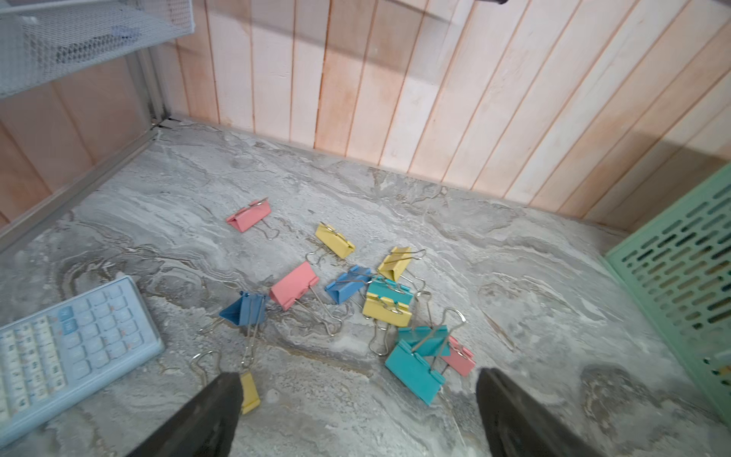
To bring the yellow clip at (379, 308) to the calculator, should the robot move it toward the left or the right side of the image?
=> Left.
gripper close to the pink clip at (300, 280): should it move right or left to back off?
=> Right.
